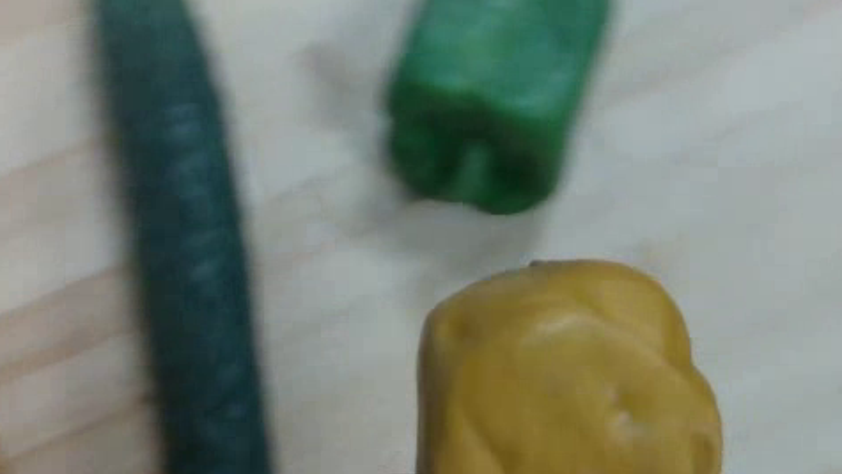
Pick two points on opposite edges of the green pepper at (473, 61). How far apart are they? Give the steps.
Real span ≈ 5.9 cm
Edge pixels: (405, 39), (582, 96)
Apparent span = sqrt((582 - 405)^2 + (96 - 39)^2) = 186 px
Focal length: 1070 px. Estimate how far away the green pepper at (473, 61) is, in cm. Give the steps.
Distance = focal length * real span / apparent span = 1070 * 5.9 / 186 = 33.9 cm
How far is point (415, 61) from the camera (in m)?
0.34
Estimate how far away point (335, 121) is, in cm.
39.0
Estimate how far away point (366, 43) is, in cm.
39.8
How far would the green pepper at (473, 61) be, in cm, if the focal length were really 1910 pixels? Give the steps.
Distance = focal length * real span / apparent span = 1910 * 5.9 / 186 = 60.6 cm
